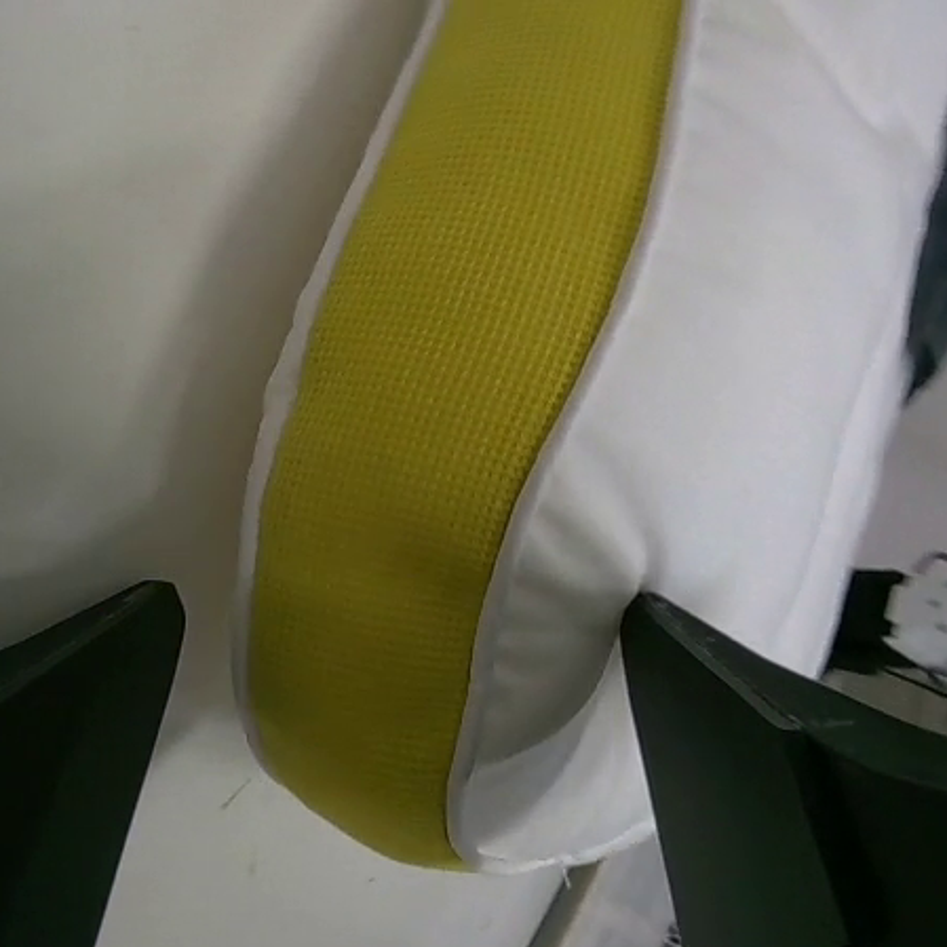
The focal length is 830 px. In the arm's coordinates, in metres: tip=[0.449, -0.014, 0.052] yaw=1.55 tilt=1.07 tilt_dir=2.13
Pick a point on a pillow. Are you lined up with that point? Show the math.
Pillow: at (589, 370)
Spot straight below the gripper: (394, 606)
Error right in the image: about 0.012 m
Error up in the image: about 0.044 m
Image right, in the arm's axes = (cos(yaw), sin(yaw)) = (cos(1.55), sin(1.55)) = (0.021, 1.000)
Image up, in the arm's axes = (-sin(yaw), cos(yaw)) = (-1.000, 0.021)
Move = error right * image right + error up * image up = 0.012 * (0.021, 1.000) + 0.044 * (-1.000, 0.021) = (-0.044, 0.013) m
Goal = tip + move = (0.449, -0.014) + (-0.044, 0.013) = (0.405, -0.001) m
Distance to move = sqrt((-0.044)^2 + 0.013^2) = 0.046 m
Lined up (within 0.02 m)? 0.046 >= 0.02, so no
